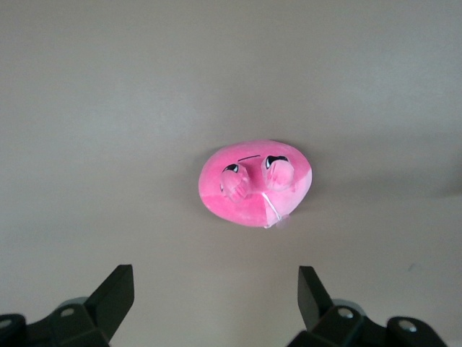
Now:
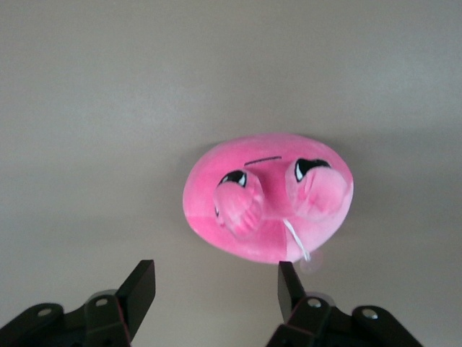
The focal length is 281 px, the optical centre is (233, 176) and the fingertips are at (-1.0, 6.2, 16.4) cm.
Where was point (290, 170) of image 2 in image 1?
[263, 162]
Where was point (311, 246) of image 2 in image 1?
[281, 211]
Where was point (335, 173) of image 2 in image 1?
[286, 162]
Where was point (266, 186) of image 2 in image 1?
[251, 173]
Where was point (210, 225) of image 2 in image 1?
[217, 201]
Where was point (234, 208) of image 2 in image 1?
[231, 184]
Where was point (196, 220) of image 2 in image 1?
[208, 198]
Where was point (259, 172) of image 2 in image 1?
[246, 165]
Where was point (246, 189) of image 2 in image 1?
[238, 173]
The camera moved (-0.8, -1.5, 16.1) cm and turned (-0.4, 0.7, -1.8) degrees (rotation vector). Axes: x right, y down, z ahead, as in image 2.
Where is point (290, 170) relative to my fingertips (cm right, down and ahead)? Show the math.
In image 1: (263, 162)
Lens distortion: small
Without the rotation = (263, 162) rotated by (0.4, -0.7, 1.8) degrees = (260, 161)
Shift in x = 260 − 290 = -30 px
Pixels from centre = 260 − 233 = 27 px
Depth = (focal length × move right − pixels from centre × move ahead) ÷ shift = (281 × (-0.8) − 27 × 16.1) ÷ (-30) = (-224.8 − 434.7) ÷ (-30) = -659.5 ÷ (-30) = 22.0 cm
Right of the camera = (x − centre x) × depth ÷ focal length = (290 − 233) × 22.0 ÷ 281 = 4.5 cm
Down from the camera = (y − centre y) × depth ÷ focal length = (170 − 176) × 22.0 ÷ 281 = -0.5 cm
Offset = (right, down, depth) − fingertips = (4.5, -0.5, 22.0) − (-1.0, 6.2, 16.4) = (5.5, -6.7, 5.6) cm
Between the fingers? no
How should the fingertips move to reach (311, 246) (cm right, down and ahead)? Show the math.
In image 1: (281, 211)
Lens distortion: small
Without the rotation = (281, 211) rotated by (0.4, -0.7, 1.8) degrees = (276, 210)
Shift in y = 210 − 246 = -36 px
Pixels from centre = 210 − 176 = 34 px
Depth = (focal length × move down − pixels from centre × move ahead) ÷ shift = (281 × (-1.5) − 34 × 16.1) ÷ (-36) = (-421.5 − 547.4) ÷ (-36) = -968.9 ÷ (-36) = 26.9 cm
Right of the camera = (x − centre x) × depth ÷ focal length = (311 − 233) × 26.9 ÷ 281 = 7.5 cm
Down from the camera = (y − centre y) × depth ÷ focal length = (246 − 176) × 26.9 ÷ 281 = 6.7 cm
Offset = (right, down, depth) − fingertips = (7.5, 6.7, 26.9) − (-1.0, 6.2, 16.4) = (8.5, 0.5, 10.5) cm
Between the fingers? no
